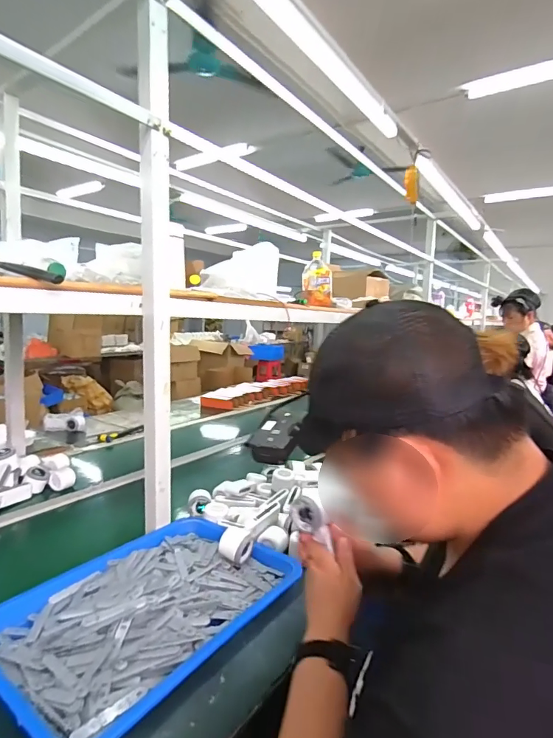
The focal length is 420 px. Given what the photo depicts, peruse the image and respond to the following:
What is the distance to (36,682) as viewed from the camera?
556mm

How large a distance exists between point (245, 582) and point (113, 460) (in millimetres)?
1044

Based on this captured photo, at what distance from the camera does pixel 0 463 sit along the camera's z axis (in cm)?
115.3

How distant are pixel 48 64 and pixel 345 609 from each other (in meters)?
0.95

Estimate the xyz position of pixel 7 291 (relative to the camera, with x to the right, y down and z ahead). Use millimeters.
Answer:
(-435, -126, 687)

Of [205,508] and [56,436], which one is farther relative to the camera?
[56,436]

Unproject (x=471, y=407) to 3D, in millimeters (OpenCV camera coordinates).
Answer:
(180, 35, 392)

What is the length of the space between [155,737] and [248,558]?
363mm

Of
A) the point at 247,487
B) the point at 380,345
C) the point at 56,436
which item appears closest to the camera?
the point at 380,345

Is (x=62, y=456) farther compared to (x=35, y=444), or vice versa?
(x=35, y=444)

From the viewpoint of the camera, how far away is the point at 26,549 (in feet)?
4.62

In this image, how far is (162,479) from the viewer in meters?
0.93

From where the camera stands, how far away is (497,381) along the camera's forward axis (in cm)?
40.3

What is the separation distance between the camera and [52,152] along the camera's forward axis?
1.44 meters

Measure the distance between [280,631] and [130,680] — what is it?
9.71 inches

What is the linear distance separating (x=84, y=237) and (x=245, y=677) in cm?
141.6

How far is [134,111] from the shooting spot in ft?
2.61

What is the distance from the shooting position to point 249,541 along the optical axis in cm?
87.1

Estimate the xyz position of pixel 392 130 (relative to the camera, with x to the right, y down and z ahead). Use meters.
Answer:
(0.346, -0.711, 1.263)

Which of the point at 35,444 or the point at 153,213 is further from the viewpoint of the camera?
the point at 35,444

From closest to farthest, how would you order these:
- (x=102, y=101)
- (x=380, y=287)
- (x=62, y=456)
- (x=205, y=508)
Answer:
(x=102, y=101)
(x=205, y=508)
(x=62, y=456)
(x=380, y=287)

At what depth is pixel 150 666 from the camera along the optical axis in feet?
1.91

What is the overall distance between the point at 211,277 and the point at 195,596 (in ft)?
2.89
